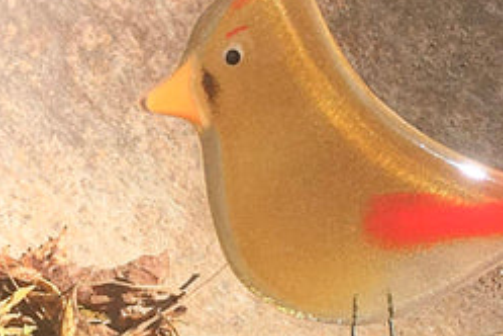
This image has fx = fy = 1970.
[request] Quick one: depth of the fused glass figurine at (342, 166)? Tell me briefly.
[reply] Depth: 0.54 m.
